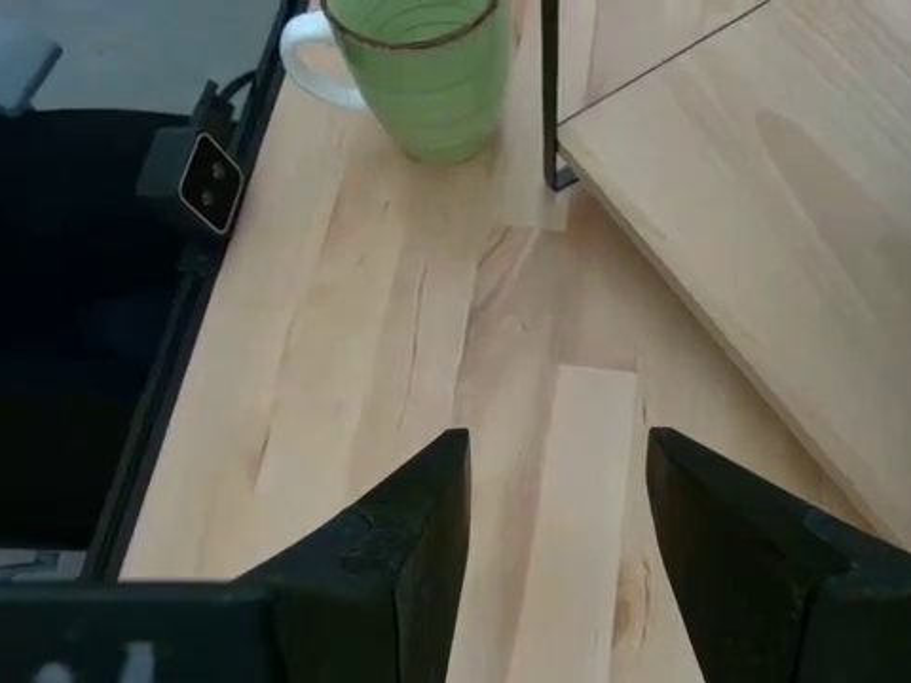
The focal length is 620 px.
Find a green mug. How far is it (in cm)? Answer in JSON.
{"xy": [426, 48], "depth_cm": 27.1}
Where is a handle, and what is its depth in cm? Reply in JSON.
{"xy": [308, 29], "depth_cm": 29.8}
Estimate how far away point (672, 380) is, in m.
0.32
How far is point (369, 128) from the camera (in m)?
0.38
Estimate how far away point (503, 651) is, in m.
0.28
